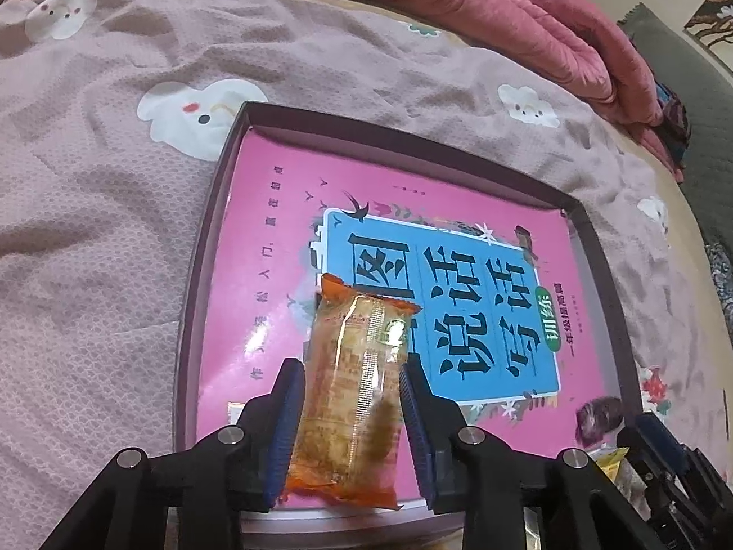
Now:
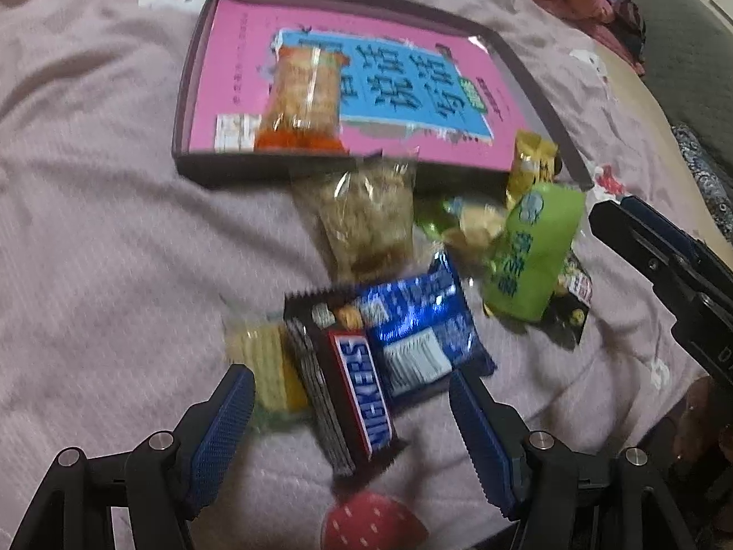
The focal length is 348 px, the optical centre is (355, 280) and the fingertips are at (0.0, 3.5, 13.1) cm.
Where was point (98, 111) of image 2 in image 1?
[69, 340]
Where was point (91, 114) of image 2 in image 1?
[61, 340]
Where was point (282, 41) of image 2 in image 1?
[327, 240]
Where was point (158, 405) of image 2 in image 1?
out of view
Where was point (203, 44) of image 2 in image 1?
[212, 246]
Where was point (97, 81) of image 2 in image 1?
[65, 280]
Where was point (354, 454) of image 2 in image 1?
out of view
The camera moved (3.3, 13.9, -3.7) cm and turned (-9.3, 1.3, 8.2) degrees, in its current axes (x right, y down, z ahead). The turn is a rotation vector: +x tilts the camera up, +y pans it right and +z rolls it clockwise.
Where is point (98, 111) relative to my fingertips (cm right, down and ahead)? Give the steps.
Match in image 1: (69, 340)
Lens distortion: too large to triangulate
Depth ≈ 15.8 cm
Right of the camera ≈ -16.6 cm
Down from the camera ≈ -10.9 cm
Offset = (right, down, depth) - fingertips = (-16.6, -10.9, 15.8) - (0.0, 3.5, 13.1) = (-16.6, -14.4, 2.7) cm
Between the fingers? no
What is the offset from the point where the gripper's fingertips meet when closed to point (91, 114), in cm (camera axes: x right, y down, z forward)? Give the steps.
Match in image 1: (61, 340)
Lens distortion: too large to triangulate
Depth ≈ 15.6 cm
Right of the camera ≈ -17.0 cm
Down from the camera ≈ -10.7 cm
Offset = (right, down, depth) - fingertips = (-17.0, -10.7, 15.6) - (0.0, 3.5, 13.1) = (-17.0, -14.2, 2.5) cm
Between the fingers? no
